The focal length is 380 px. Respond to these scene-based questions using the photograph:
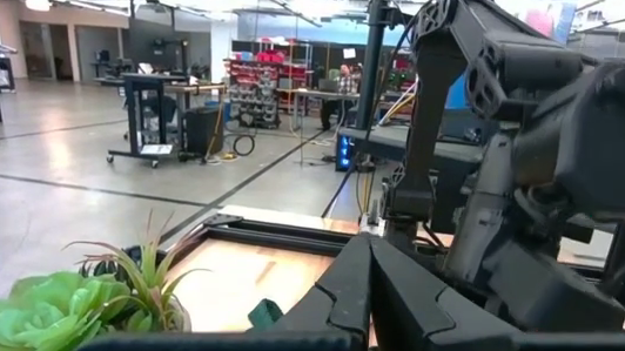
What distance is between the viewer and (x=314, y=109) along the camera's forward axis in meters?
5.532

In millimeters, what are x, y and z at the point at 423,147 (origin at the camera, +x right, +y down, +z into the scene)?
(170, -43, 575)

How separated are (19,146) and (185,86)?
204.7 cm

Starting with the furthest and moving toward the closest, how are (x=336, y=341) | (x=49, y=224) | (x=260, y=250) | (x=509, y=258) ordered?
(x=49, y=224) → (x=260, y=250) → (x=509, y=258) → (x=336, y=341)

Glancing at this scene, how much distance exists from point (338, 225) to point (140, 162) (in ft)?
12.319

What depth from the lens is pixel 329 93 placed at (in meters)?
4.750

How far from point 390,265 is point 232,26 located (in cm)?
542.5

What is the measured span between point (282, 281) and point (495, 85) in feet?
1.479

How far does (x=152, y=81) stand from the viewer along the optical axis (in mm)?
3828

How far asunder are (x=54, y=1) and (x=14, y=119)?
64.86 inches

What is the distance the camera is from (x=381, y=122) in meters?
1.251

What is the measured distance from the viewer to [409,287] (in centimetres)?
7.3

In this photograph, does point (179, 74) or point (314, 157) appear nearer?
point (179, 74)

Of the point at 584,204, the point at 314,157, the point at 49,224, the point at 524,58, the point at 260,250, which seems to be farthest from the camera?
the point at 314,157

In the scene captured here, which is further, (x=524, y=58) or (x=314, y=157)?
(x=314, y=157)

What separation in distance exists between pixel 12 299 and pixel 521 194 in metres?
0.354

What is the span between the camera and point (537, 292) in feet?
0.643

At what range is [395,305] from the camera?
7.5 centimetres

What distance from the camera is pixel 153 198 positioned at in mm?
3111

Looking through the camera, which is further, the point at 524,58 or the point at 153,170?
the point at 153,170

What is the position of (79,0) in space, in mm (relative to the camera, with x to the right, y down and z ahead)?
(-2894, -2174, 4936)

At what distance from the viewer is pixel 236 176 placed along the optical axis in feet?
12.548

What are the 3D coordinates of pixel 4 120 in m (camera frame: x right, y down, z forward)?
(-4.182, -0.744, 5.397)
